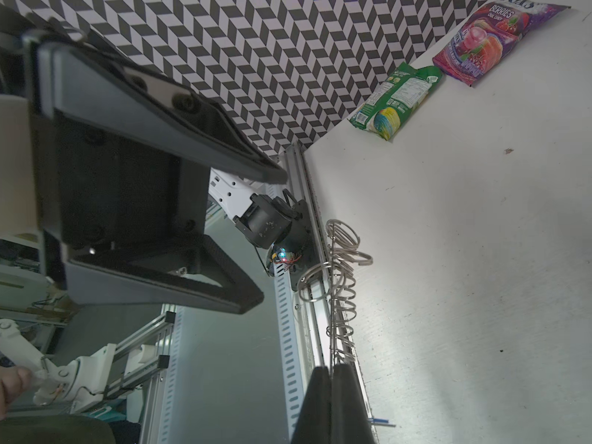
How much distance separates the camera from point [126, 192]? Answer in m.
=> 0.128 meters.
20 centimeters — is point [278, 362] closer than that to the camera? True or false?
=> False.
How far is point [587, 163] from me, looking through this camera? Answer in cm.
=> 27.0 centimeters.
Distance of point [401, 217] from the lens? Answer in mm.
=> 397 millimeters.
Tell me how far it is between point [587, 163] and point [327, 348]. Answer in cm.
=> 41.2 centimeters.
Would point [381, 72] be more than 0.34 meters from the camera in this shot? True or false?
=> True.
